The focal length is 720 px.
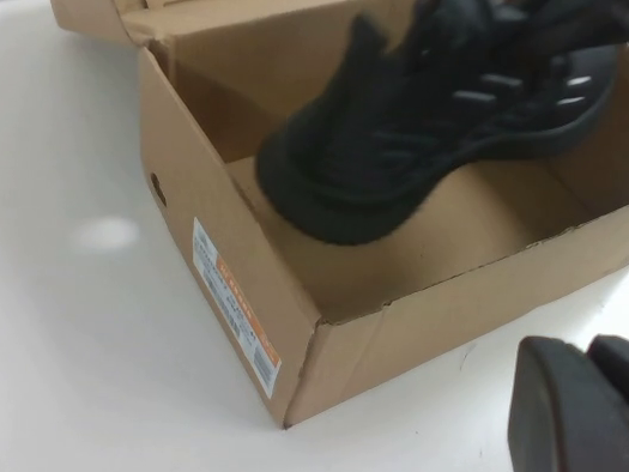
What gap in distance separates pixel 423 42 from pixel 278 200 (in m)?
0.12

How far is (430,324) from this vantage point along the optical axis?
0.40 meters

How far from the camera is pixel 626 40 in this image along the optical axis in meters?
0.33

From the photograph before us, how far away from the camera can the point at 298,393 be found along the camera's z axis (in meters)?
0.39

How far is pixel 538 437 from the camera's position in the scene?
10.0cm

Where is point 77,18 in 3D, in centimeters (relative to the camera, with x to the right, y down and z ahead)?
(-16.6, -15.2, 51.0)

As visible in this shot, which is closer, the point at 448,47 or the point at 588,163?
the point at 448,47

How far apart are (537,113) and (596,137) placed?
0.16 metres

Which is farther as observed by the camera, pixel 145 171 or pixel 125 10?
pixel 125 10

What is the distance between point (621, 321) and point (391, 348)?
0.21m

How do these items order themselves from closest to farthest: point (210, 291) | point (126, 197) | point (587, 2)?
1. point (587, 2)
2. point (210, 291)
3. point (126, 197)

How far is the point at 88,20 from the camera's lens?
48.5cm

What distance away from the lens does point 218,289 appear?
0.44 m

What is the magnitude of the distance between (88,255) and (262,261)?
0.18 metres

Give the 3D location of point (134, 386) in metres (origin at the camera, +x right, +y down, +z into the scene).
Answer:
(-0.108, 0.091, 0.437)

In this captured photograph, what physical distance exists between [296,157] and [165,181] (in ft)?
0.36

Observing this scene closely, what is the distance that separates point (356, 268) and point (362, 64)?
0.658 feet

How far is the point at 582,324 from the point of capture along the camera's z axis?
1.682 feet

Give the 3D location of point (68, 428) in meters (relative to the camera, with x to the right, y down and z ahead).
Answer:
(-0.141, 0.111, 0.416)

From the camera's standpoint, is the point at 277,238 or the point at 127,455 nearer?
the point at 127,455

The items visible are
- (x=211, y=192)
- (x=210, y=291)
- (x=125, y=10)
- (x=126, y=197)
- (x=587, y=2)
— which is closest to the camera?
(x=587, y=2)

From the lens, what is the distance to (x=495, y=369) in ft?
1.58

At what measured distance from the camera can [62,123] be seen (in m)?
0.56
